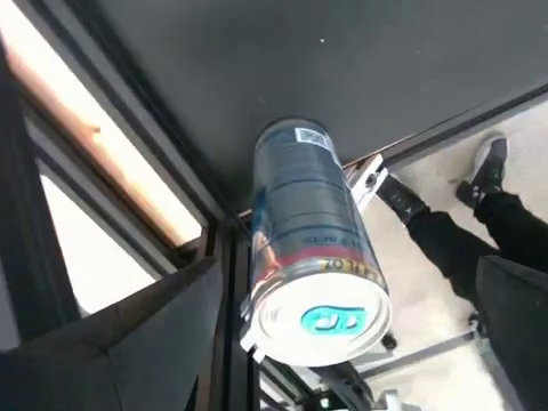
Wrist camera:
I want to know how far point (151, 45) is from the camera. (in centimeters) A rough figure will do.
Maybe 21 centimeters.
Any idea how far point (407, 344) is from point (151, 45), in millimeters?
Best guess: 1880 millimeters.
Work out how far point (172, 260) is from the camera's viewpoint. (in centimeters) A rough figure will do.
Maybe 28 centimeters.
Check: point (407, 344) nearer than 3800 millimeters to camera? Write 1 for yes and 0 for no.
1
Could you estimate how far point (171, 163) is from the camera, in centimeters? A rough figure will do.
Point (171, 163) sits about 23 centimeters away.
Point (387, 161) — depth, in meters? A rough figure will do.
0.25 meters or so.
